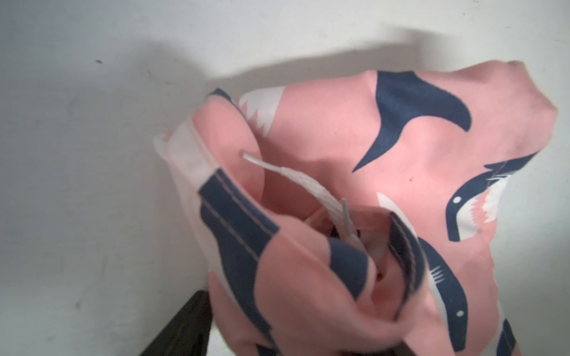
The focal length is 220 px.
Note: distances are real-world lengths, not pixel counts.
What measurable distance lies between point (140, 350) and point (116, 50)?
4.34 inches

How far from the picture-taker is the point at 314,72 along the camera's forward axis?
98 mm

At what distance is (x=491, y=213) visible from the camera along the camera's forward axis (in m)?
0.147

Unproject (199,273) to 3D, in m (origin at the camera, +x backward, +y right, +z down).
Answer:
(-0.093, -0.037, 0.039)

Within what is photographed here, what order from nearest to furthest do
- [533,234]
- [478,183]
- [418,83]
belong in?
[418,83]
[478,183]
[533,234]

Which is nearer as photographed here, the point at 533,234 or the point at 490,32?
the point at 490,32

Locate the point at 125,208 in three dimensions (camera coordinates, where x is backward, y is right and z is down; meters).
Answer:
(-0.082, -0.061, 0.011)

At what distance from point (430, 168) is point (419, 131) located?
0.074ft

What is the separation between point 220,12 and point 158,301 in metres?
0.113

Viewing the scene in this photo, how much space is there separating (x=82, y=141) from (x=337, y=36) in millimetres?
111

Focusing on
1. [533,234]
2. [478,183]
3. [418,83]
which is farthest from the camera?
[533,234]

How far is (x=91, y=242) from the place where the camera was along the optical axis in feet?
0.259

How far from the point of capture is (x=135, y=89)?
0.078m

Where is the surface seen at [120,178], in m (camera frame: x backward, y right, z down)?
(-0.080, -0.062, 0.000)

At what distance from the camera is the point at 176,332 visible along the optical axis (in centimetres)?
6.9

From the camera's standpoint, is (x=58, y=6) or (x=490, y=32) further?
(x=490, y=32)

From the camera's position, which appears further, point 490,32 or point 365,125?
point 490,32

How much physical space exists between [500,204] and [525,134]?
0.229 ft

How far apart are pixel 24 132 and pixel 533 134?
209 millimetres

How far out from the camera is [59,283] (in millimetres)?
77

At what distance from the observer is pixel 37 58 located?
0.226ft

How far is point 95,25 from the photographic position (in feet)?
0.240

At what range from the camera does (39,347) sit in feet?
0.251
